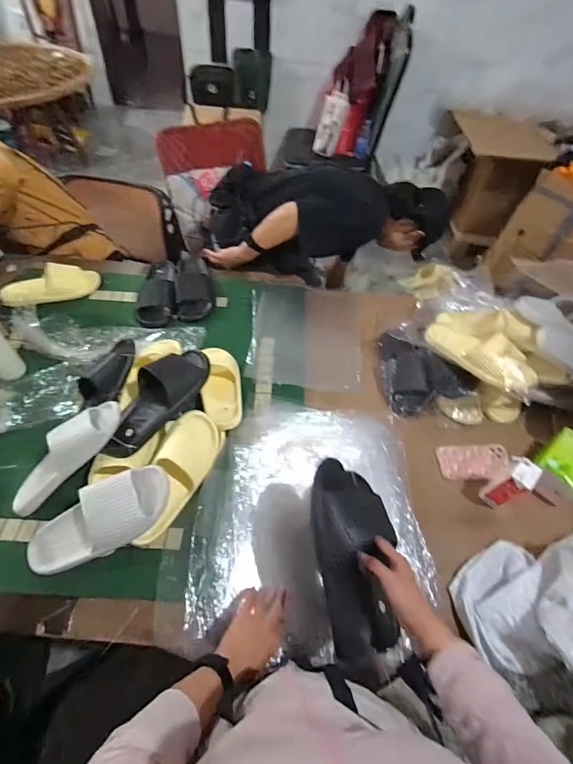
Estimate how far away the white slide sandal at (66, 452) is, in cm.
71.0
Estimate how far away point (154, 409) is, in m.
0.729
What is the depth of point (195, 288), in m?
1.073
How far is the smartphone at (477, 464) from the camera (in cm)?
85.9
